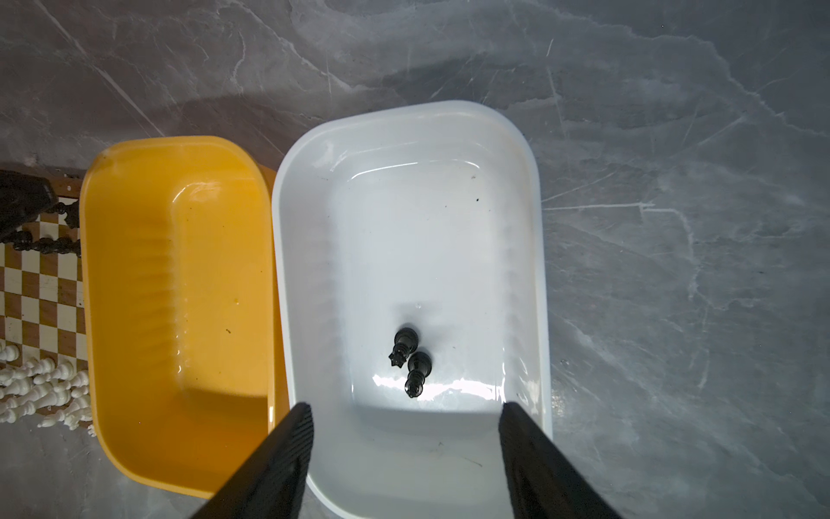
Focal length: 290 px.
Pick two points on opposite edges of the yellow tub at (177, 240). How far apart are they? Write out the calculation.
Actual span ≈ 24.5 cm
Edges: (172, 137), (195, 495)
Span in pixels = √((195 - 172)² + (495 - 137)²) = 359 px
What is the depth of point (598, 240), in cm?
21.3
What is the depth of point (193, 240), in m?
0.279
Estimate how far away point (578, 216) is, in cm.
21.5
